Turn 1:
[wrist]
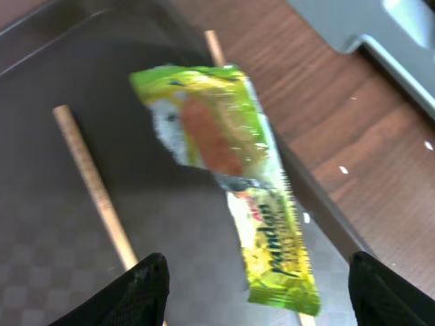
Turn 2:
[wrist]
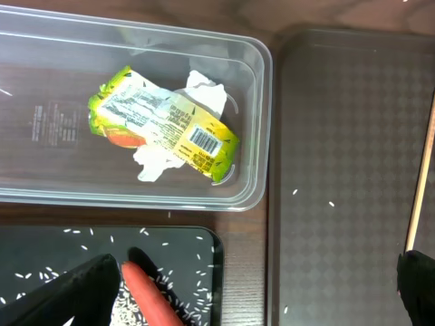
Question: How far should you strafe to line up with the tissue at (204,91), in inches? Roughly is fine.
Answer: left: 2 inches

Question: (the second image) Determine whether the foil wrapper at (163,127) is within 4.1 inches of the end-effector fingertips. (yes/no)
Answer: no

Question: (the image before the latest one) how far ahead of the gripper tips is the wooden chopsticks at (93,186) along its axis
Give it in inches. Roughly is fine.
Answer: 4 inches

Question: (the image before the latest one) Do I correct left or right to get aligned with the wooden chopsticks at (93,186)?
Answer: left

